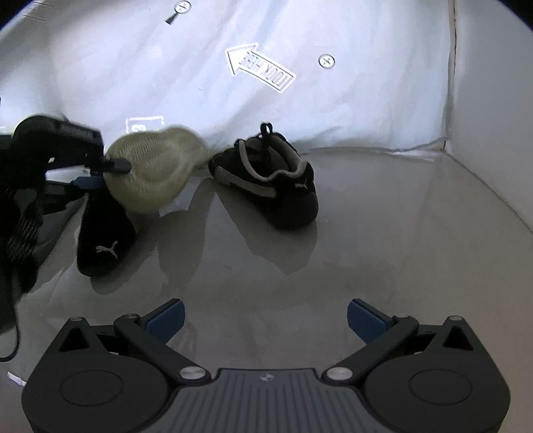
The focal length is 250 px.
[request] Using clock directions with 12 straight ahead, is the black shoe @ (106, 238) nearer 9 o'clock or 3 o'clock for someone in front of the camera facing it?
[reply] 3 o'clock
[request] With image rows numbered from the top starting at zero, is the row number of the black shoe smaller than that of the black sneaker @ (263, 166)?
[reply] no
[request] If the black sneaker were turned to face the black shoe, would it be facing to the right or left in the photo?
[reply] left
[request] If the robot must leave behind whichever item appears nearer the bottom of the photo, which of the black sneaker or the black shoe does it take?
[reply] the black sneaker
